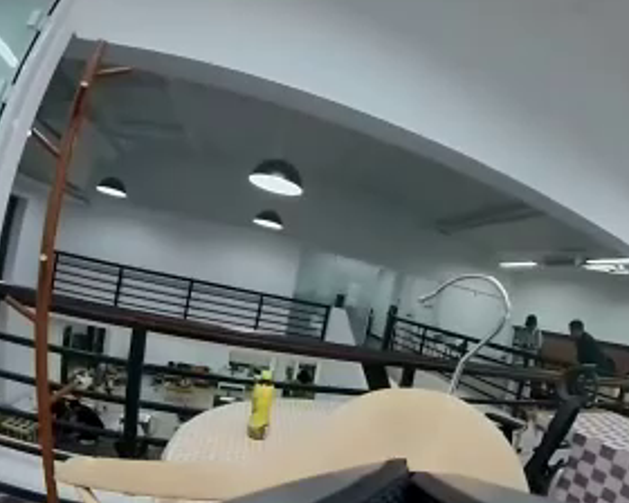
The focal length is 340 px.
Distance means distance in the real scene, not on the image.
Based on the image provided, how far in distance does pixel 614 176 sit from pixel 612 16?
131.0cm

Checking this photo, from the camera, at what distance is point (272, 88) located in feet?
5.722

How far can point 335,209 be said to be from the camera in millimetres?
7262

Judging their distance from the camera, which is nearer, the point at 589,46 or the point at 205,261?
the point at 589,46

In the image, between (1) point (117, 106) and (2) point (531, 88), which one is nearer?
(2) point (531, 88)

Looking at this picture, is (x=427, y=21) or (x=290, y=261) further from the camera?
(x=290, y=261)

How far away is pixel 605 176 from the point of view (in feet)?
7.047

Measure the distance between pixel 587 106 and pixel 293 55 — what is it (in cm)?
229.7

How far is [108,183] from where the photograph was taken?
20.602ft

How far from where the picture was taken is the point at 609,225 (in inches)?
82.88

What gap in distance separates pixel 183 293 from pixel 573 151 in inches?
290.48

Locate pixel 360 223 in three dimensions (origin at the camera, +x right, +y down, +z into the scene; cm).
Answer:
(97.6, -62.1, 739.1)

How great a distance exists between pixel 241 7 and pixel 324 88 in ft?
2.114

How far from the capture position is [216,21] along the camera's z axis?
1668mm

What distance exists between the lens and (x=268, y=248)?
25.154 feet

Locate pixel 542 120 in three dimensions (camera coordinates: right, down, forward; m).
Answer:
(1.546, -1.004, 2.022)

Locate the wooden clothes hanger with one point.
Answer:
(452, 425)

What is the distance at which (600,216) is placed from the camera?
6.842 ft
